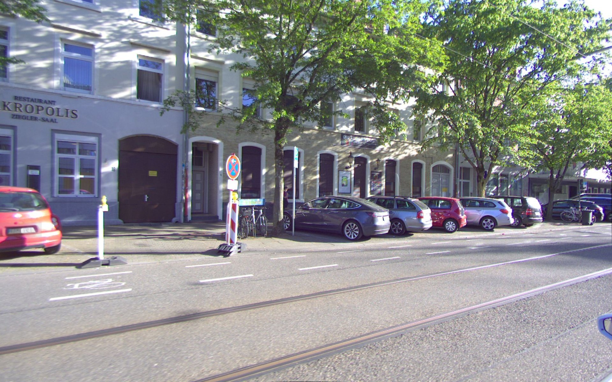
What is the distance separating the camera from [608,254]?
7.92 m

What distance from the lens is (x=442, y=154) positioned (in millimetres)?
22655

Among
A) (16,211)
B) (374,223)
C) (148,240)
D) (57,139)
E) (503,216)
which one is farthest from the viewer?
(503,216)

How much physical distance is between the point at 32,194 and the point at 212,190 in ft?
25.7

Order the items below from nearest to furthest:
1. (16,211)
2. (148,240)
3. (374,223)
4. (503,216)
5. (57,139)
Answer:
(16,211)
(148,240)
(374,223)
(57,139)
(503,216)

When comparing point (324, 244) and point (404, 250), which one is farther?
point (324, 244)

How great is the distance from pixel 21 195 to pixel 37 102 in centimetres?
602

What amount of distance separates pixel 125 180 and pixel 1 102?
14.4 feet

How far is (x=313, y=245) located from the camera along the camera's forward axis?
888 cm

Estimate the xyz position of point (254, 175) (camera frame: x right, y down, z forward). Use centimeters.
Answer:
(-263, -85, 1549)

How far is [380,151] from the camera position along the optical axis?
767 inches

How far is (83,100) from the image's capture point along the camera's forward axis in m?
11.7

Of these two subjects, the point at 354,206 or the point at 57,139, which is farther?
the point at 57,139

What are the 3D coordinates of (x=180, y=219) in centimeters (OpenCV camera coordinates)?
(-526, 102, 1287)

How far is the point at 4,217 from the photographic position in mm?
6368

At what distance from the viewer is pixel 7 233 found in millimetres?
6370

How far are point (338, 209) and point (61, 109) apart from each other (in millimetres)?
10625

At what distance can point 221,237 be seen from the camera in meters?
8.99

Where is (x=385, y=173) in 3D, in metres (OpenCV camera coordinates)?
(4.95, -1.25, 20.12)

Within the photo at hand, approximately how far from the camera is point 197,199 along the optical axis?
16.2 metres

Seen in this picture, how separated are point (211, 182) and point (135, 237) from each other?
22.6 ft

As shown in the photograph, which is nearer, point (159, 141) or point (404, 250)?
point (404, 250)

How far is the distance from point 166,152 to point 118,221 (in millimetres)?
3370
